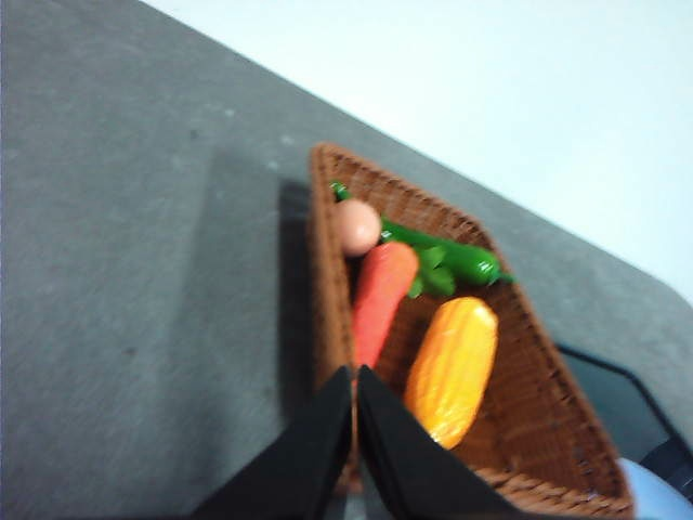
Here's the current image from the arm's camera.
sensor-to-small pink fruit located at [356, 226] distance:
37.0 cm
sensor-to-green vegetable located at [456, 260] distance:
41.5 cm
sensor-to-carrot located at [378, 297] distance:
32.0 cm
sensor-to-point at [181, 100] distance:
47.7 cm
